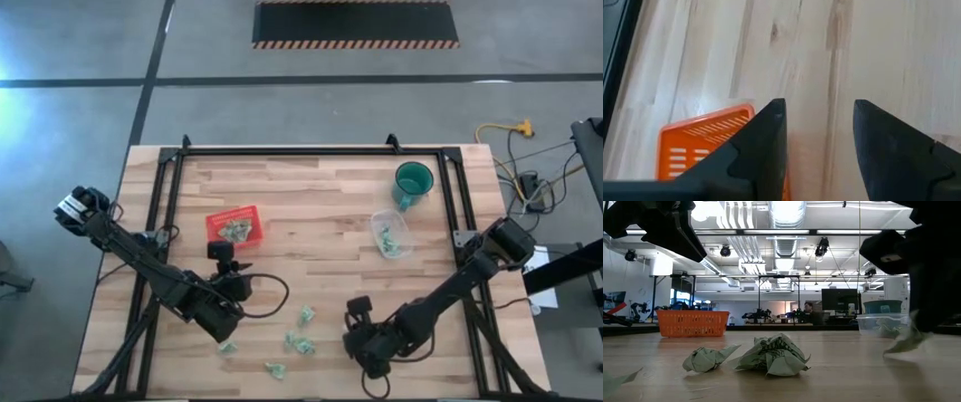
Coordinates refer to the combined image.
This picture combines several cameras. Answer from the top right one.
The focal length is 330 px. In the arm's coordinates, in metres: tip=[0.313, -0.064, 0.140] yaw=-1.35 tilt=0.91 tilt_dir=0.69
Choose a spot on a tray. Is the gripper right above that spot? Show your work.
Tray: pixel (696, 146)
Going straight down, the gripper lands at: (913, 160)
Error right in the picture ≈ -0.192 m
Error up in the picture ≈ 0.024 m
Picture right, in the arm's axes = (cos(yaw), sin(yaw)) = (cos(-1.35), sin(-1.35)) = (0.219, -0.976)
Picture up, in the arm's axes = (-sin(yaw), cos(yaw)) = (0.976, 0.219)
Move = error right × picture right + error up × picture up = -0.192 × (0.219, -0.976) + 0.024 × (0.976, 0.219) = (-0.019, 0.193) m
Target = tip + move = (0.313, -0.064) + (-0.019, 0.193) = (0.294, 0.129) m
Distance to move = √((-0.019)² + 0.193²) = 0.194 m
Lined up (within 0.02 m)? 0.194 ≥ 0.02, so no
